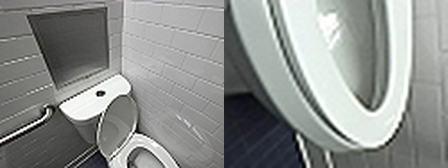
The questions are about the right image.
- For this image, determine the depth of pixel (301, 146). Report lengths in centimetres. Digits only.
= 107
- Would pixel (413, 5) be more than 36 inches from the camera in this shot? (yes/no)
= No.
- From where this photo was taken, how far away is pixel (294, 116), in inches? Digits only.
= 17
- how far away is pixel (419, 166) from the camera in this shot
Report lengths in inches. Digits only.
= 33
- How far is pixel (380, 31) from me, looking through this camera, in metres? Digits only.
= 0.55
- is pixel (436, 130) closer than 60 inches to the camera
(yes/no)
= Yes.
